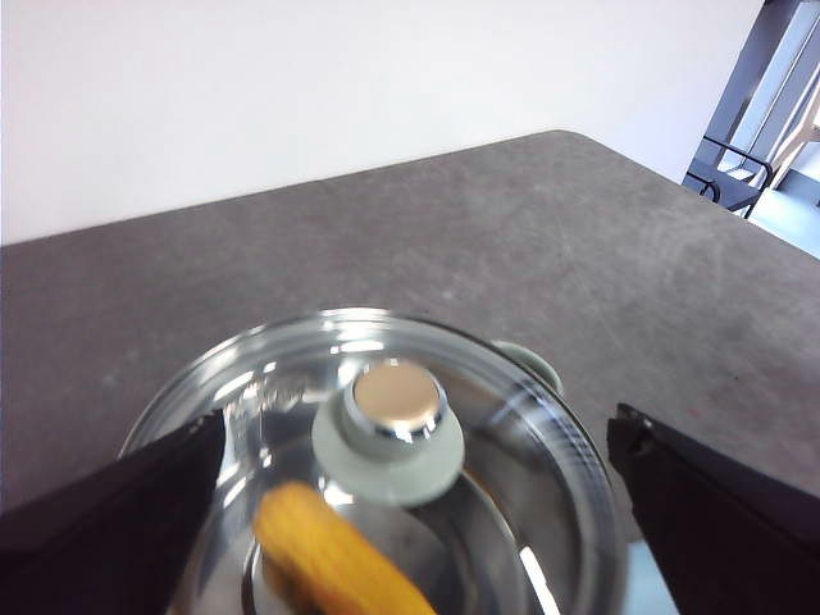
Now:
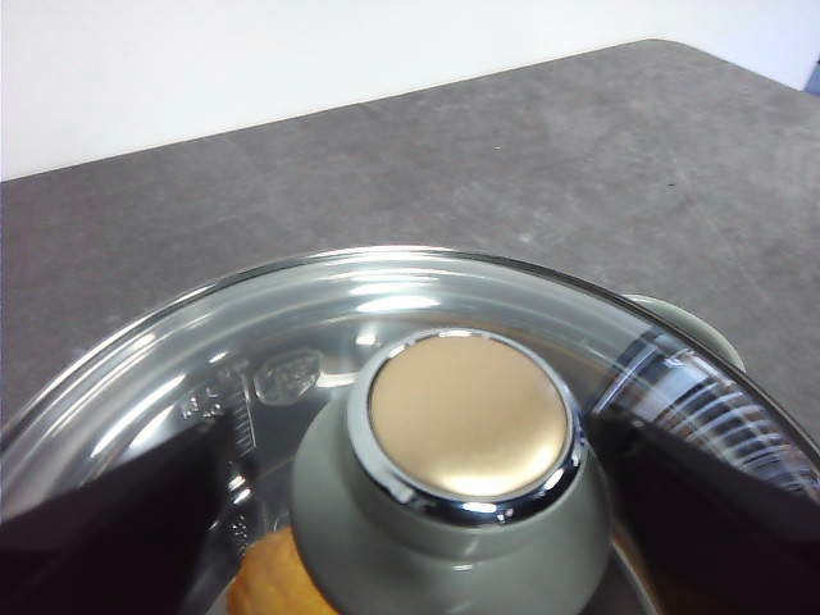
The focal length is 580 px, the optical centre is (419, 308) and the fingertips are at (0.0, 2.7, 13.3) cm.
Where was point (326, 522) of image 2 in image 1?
[332, 452]
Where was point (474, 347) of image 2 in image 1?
[402, 369]
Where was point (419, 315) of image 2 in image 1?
[376, 353]
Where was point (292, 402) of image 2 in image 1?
[286, 411]
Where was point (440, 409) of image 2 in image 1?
[385, 396]
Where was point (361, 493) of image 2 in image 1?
[350, 435]
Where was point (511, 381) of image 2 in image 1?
[417, 384]
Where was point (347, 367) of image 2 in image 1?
[327, 386]
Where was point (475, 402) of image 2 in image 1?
[401, 393]
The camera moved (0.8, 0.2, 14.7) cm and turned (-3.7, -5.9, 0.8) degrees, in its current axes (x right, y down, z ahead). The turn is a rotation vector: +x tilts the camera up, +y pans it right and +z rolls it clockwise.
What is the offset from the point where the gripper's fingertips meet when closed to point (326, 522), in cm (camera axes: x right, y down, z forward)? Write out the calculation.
Same point in image 1: (332, 452)
Lens distortion: small
With the camera's turn undone = (332, 452) rotated by (3.7, 5.9, -0.8) degrees = (395, 412)
Shift in y = 412 − 522 = -110 px
Pixels from centre = 412 − 308 = 104 px
Depth = (focal length × move down − pixels from centre × move ahead) ÷ shift = (580 × 0.2 − 104 × 14.7) ÷ (-110) = (116 − 1528.8) ÷ (-110) = -1412.8 ÷ (-110) = 12.8 cm
Right of the camera = (x − centre x) × depth ÷ focal length = (326 − 419) × 12.8 ÷ 580 = -2.1 cm
Down from the camera = (y − centre y) × depth ÷ focal length = (522 − 308) × 12.8 ÷ 580 = 4.7 cm
From the fingertips = (right, down, depth) − fingertips = (-2.1, 4.7, 12.8) − (0.0, 2.7, 13.3) = (-2.1, 2.0, -0.5) cm
If I closed now, would that point be between the fingertips? maybe
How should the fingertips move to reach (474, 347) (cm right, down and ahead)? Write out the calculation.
Same point in image 1: (402, 369)
Lens distortion: small, but the shift is too small to rely on once the turn is undone
Depth ≈ 12.8 cm
Right of the camera = (x − centre x) × depth ÷ focal length = (474 − 419) × 12.8 ÷ 580 = 1.2 cm
Down from the camera = (y − centre y) × depth ÷ focal length = (347 − 308) × 12.8 ÷ 580 = 0.9 cm
From the fingertips = (right, down, depth) − fingertips = (1.2, 0.9, 12.8) − (0.0, 2.7, 13.3) = (1.2, -1.8, -0.5) cm
If I closed now, would that point be between the fingertips? no
